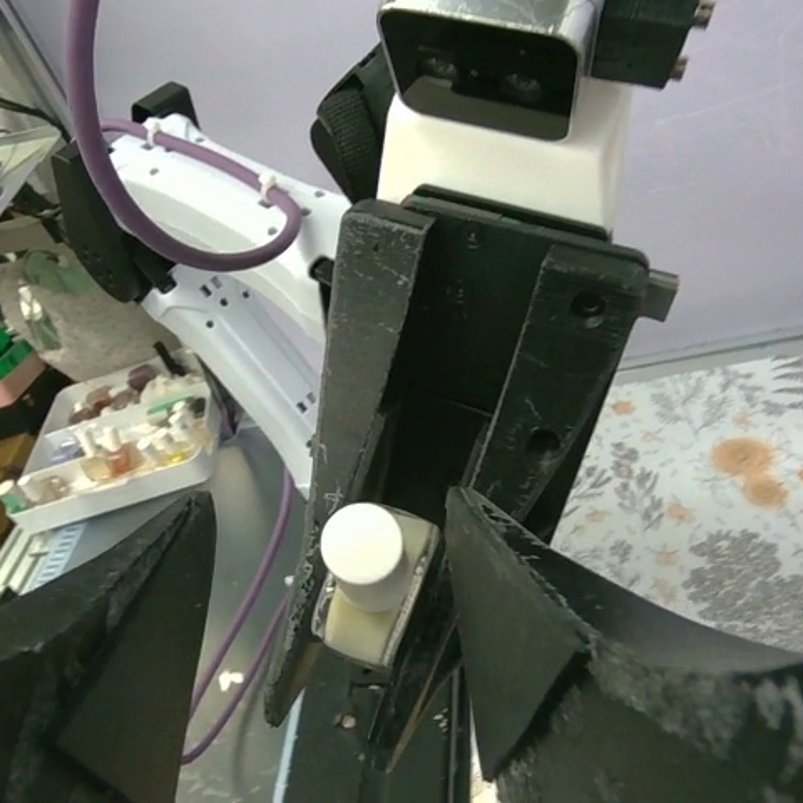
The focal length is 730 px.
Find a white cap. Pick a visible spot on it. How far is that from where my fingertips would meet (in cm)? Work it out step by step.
Where the fingertips would meet: at (329, 499), depth ≈ 14.9 cm
White cap: at (363, 542), depth ≈ 13.9 cm
Forward = object depth − fingertip depth = 13.9 − 14.9 = -1.0 cm
Right of the fingertips ≈ 0.7 cm
Down from the fingertips ≈ 0.7 cm
Straight-line distance = √(forward² + right² + down²) = √((-1.0)² + 0.7² + 0.7²) = 1.4 cm
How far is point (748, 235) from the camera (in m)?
0.694
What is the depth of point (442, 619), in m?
0.163
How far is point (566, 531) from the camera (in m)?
0.614
